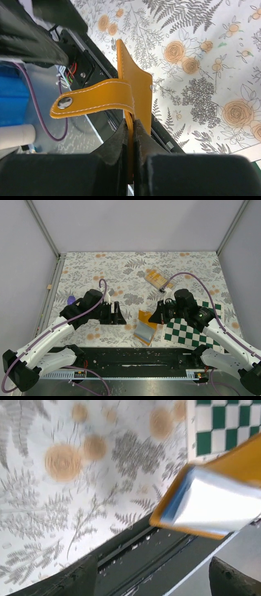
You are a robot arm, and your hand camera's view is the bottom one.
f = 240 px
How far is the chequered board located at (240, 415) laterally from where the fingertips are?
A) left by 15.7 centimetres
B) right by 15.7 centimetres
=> B
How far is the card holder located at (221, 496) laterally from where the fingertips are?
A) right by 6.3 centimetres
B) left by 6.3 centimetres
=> A
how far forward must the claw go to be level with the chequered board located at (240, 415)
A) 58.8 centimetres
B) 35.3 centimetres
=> B
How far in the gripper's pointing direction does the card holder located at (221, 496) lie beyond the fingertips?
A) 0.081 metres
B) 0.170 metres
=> A
